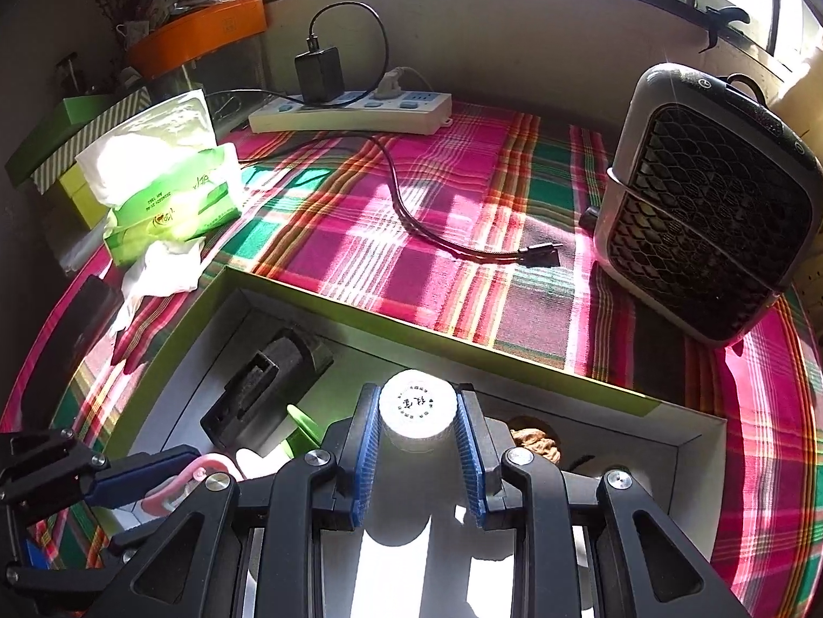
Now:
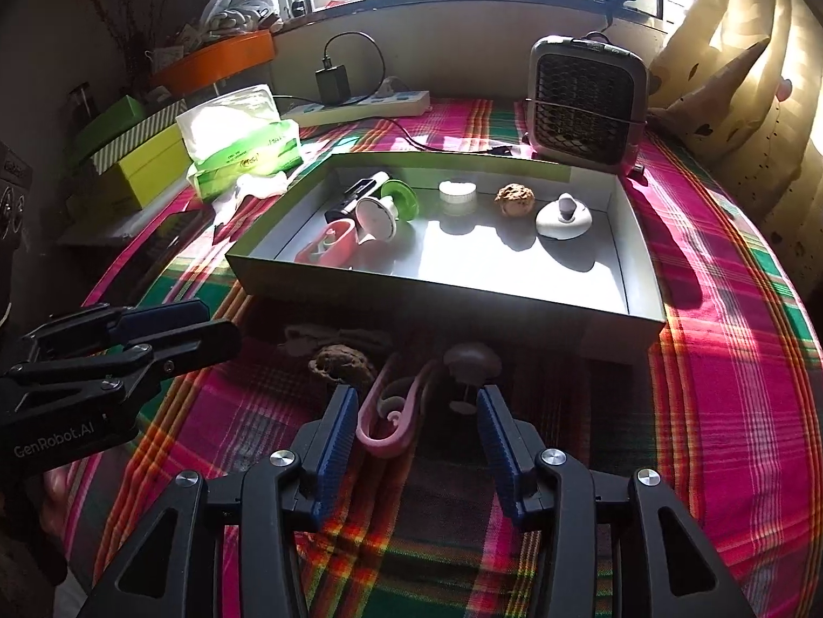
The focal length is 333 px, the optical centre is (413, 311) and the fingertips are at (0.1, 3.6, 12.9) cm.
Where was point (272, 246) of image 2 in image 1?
[156, 433]
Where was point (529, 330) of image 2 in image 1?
out of view
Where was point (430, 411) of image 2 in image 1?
out of view
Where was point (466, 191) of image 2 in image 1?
[431, 431]
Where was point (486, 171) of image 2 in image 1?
[483, 369]
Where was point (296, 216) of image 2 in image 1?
[182, 381]
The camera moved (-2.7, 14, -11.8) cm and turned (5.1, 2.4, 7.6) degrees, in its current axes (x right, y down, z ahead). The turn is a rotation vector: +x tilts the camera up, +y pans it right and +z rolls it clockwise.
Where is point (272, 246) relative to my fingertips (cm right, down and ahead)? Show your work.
Same point in image 1: (156, 433)
Lens distortion: too large to triangulate
Depth ≈ 21.7 cm
Right of the camera ≈ -9.9 cm
Down from the camera ≈ -4.5 cm
From the fingertips = (right, down, depth) - fingertips = (-9.9, -4.5, 21.7) - (0.1, 3.6, 12.9) = (-10.0, -8.1, 8.8) cm
Between the fingers? no
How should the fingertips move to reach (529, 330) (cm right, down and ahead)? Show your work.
Same point in image 1: out of view, so can't triangulate
Depth ≈ 15.0 cm
Right of the camera ≈ 5.5 cm
Down from the camera ≈ 0.9 cm
From the fingertips = (right, down, depth) - fingertips = (5.5, 0.9, 15.0) - (0.1, 3.6, 12.9) = (5.4, -2.7, 2.1) cm
Between the fingers? no
